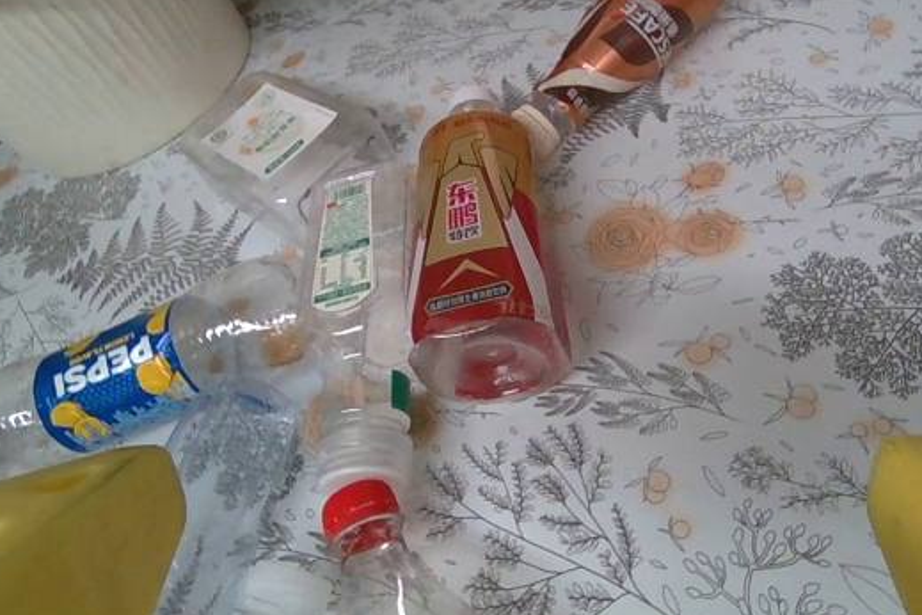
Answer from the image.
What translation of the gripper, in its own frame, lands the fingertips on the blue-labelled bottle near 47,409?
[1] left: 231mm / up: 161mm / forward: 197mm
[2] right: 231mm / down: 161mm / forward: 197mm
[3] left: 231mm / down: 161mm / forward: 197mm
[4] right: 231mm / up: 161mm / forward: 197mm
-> [3]
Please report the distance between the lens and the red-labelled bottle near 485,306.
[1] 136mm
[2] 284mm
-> [2]
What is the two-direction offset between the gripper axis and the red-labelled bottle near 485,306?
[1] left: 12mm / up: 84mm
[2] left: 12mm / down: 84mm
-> [2]
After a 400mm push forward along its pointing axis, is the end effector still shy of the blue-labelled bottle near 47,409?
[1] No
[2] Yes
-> [1]
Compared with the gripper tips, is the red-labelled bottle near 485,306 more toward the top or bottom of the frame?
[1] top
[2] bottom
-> [1]
